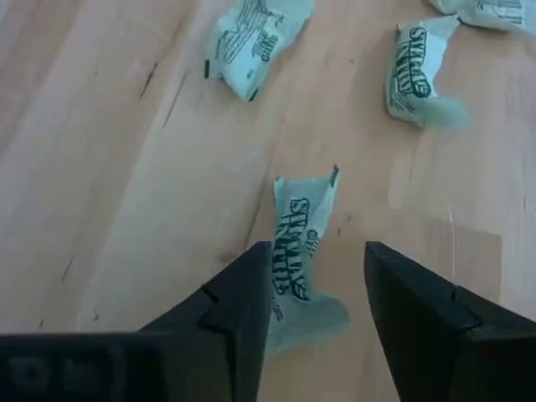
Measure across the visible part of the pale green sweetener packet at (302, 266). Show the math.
Real size ≈ 5.3 cm
Edges: (295, 179), (308, 341)
Apparent size = √((308 − 295)² + (341 − 179)²) = 163 px
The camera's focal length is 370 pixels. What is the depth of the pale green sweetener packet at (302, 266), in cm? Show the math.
Distance = focal length × real size / apparent size = 370 × 5.3 / 163 = 12.0 cm
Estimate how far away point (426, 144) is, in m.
0.14
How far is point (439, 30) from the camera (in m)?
0.14
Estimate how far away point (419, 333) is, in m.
0.07
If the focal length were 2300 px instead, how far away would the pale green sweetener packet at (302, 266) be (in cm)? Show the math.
Distance = focal length × real size / apparent size = 2300 × 5.3 / 163 = 74.8 cm
